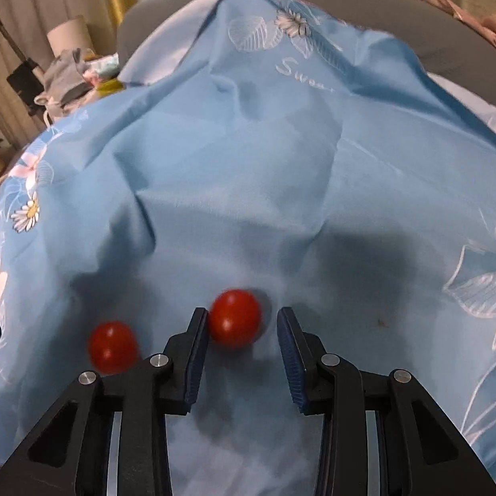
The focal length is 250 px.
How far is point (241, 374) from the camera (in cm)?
11.3
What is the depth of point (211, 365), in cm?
11.6
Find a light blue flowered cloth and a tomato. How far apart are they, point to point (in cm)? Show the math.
Light blue flowered cloth: pixel (298, 163), depth ≈ 14.2 cm
Tomato: pixel (236, 313), depth ≈ 11.0 cm
Offset across the image ≈ 9.0 cm
Depth offset = 14.2 − 11.0 = 3.2 cm
Straight-line distance = √(offset across the image² + depth offset²) = √(9.0² + 3.2²) = 9.6 cm
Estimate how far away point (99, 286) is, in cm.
12.1
